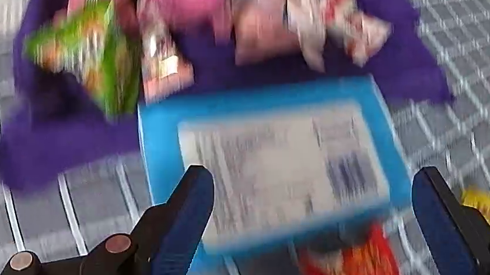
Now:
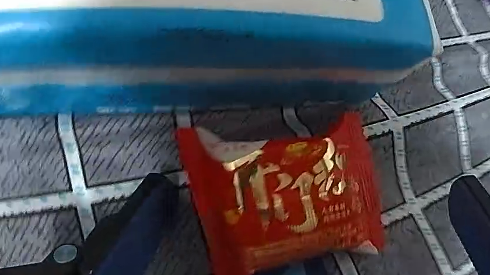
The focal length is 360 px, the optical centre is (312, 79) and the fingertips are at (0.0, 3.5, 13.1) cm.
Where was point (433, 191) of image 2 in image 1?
[425, 249]
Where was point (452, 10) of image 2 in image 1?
[423, 125]
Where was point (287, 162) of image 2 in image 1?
[354, 263]
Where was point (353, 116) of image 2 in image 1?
[377, 224]
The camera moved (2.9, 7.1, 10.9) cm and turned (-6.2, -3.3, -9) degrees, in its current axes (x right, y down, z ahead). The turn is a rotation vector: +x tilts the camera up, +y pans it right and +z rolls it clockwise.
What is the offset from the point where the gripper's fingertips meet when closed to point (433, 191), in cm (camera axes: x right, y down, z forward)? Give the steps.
In image 1: (425, 249)
Lens distortion: too large to triangulate
Depth by eye ≈ 15.1 cm
Right of the camera ≈ 5.5 cm
Down from the camera ≈ 5.1 cm
From the fingertips = (right, down, depth) − fingertips = (5.5, 5.1, 15.1) − (0.0, 3.5, 13.1) = (5.5, 1.6, 2.0) cm
Is that point where the fingertips would close? no
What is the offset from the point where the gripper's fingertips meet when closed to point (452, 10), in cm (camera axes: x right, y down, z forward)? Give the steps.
In image 1: (423, 125)
Lens distortion: too large to triangulate
Depth by eye ≈ 21.2 cm
Right of the camera ≈ 8.9 cm
Down from the camera ≈ -4.4 cm
From the fingertips = (right, down, depth) − fingertips = (8.9, -4.4, 21.2) − (0.0, 3.5, 13.1) = (8.9, -7.9, 8.1) cm
Is that point where the fingertips would close? no
